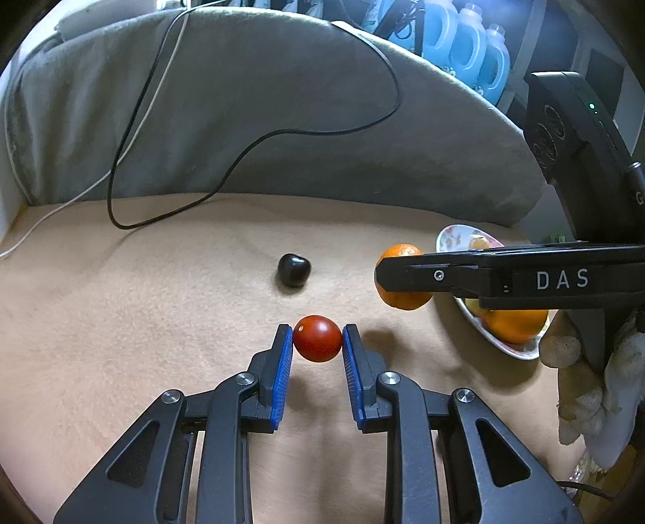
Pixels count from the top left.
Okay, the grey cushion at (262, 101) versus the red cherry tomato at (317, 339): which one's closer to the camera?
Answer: The red cherry tomato, it seems.
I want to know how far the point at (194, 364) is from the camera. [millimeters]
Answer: I'd say 126 millimeters.
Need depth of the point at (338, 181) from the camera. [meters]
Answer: Approximately 0.263 meters.
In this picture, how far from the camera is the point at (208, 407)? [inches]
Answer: That's 2.6 inches.
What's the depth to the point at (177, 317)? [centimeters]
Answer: Roughly 14.1 centimeters from the viewpoint.
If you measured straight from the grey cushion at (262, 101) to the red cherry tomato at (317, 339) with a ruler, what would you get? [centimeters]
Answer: Just about 19.6 centimeters.
